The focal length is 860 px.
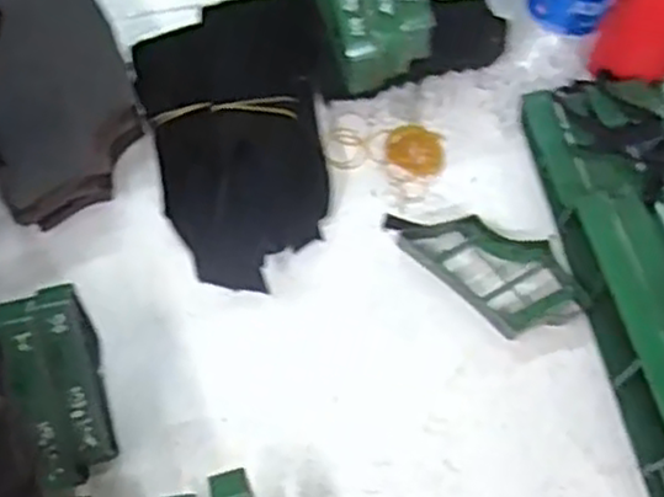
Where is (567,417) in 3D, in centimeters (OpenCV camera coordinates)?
(23.2, 16.7, 82.8)

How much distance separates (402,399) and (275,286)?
0.566 feet

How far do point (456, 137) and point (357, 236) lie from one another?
175 millimetres

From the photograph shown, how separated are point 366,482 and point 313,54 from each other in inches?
17.62

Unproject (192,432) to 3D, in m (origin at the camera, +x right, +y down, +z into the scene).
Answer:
(-0.136, 0.180, 0.830)

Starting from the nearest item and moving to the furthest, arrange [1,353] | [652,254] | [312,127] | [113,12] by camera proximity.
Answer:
[1,353]
[652,254]
[312,127]
[113,12]

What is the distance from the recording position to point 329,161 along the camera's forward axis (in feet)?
3.084

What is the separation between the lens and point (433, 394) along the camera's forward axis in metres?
0.841

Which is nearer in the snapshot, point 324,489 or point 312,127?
point 324,489

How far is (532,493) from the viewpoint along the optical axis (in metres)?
0.791

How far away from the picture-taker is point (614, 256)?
0.810m

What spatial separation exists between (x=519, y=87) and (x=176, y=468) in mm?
550

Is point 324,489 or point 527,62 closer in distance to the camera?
point 324,489

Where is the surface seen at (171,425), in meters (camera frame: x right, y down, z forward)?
(-0.157, 0.173, 0.835)

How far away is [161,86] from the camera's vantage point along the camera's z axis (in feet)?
3.057

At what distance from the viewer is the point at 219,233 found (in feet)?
2.747

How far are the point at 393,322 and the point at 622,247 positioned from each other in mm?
234

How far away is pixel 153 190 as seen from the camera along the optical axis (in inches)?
36.04

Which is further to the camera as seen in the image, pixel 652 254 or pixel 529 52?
pixel 529 52

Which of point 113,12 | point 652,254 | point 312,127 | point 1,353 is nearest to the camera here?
point 1,353

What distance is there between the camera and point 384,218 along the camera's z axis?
910mm

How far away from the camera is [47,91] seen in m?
0.905

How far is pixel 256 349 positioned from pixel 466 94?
375 mm
